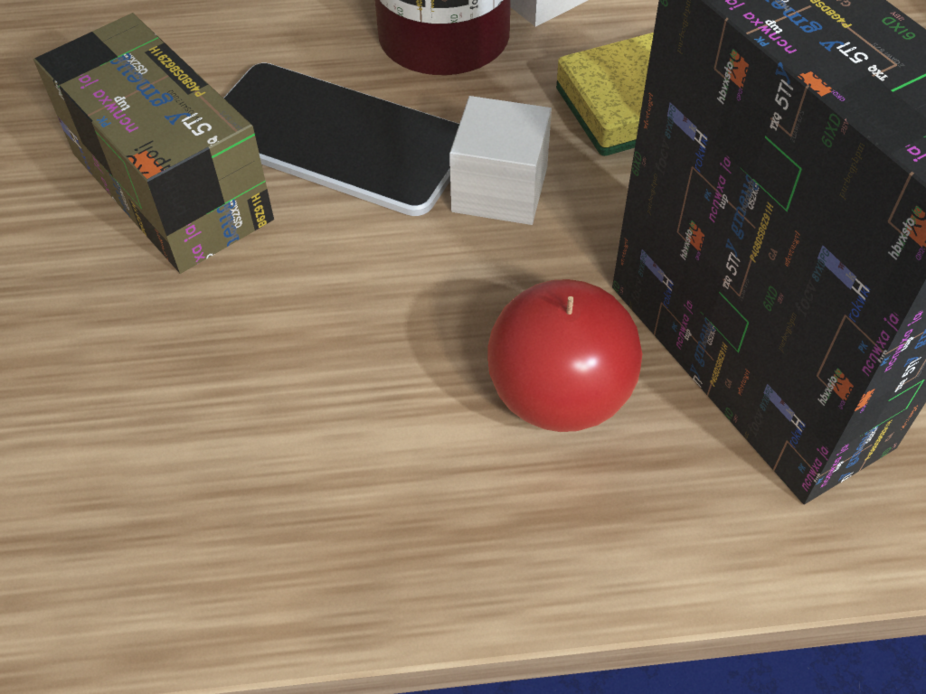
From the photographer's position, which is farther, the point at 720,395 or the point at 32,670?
the point at 720,395

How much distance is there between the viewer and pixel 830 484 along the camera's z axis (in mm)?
493

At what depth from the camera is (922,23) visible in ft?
2.31

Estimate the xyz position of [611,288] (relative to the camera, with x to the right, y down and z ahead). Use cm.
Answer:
(8.1, -3.2, 57.3)

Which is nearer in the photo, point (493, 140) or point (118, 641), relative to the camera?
point (118, 641)

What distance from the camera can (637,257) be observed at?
53.2 cm

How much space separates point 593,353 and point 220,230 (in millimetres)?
231

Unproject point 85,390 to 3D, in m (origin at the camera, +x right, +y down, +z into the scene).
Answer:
(-0.193, 0.022, 0.538)

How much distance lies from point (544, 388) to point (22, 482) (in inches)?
10.06

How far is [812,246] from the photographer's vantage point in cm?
40.5

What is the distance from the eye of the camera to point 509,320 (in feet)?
1.60

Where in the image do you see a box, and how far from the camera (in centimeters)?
(158, 140), 54.0 centimeters

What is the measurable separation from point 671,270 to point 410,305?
0.469 feet

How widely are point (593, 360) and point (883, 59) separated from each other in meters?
0.17

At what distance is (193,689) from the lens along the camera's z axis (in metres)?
0.45

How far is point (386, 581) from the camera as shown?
0.47 metres

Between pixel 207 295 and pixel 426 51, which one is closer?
pixel 207 295

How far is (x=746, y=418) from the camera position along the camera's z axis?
0.51 meters
